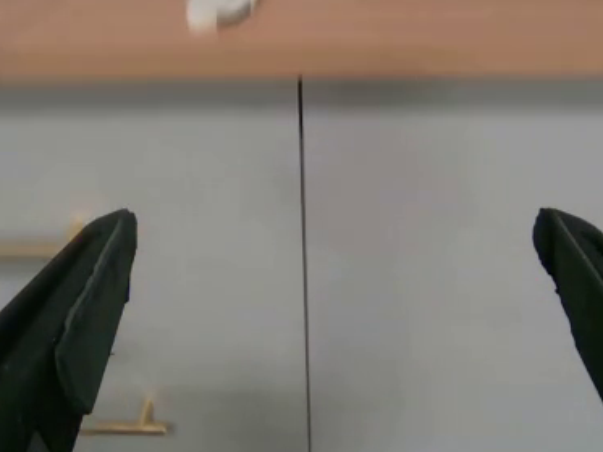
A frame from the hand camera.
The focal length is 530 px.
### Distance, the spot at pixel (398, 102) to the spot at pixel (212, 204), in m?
Somewhere around 0.138 m.

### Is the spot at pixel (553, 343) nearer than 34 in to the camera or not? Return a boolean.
true

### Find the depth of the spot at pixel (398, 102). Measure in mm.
That's 301 mm.

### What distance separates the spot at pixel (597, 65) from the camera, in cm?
Close to 27.8 cm.

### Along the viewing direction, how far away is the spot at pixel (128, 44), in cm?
I'd say 26.8 cm.

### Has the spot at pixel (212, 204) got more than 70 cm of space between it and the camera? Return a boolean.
false

